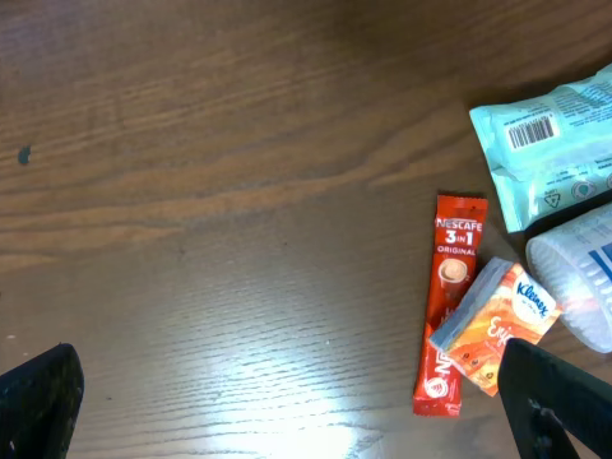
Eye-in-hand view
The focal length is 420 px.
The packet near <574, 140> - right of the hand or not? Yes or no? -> yes
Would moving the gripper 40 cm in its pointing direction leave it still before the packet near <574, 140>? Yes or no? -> no
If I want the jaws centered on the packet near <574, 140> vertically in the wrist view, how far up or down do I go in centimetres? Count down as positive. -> -1.5
